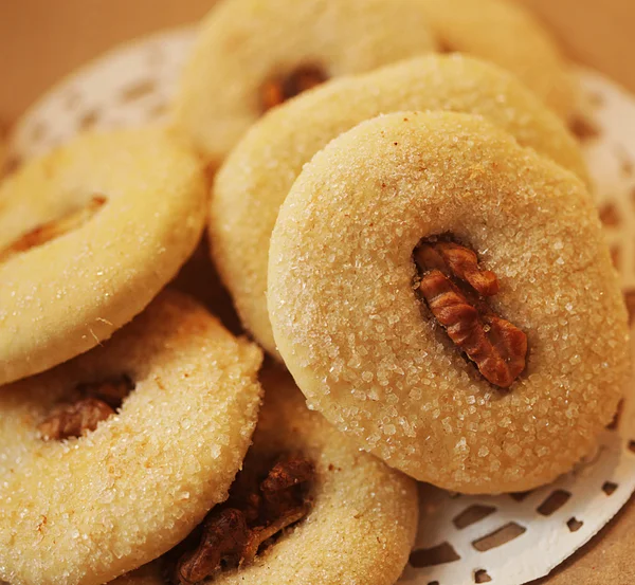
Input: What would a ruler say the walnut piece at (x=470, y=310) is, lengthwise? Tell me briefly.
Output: That's around 2.5cm.
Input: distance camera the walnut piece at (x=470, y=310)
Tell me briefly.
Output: Depth: 16.3cm.
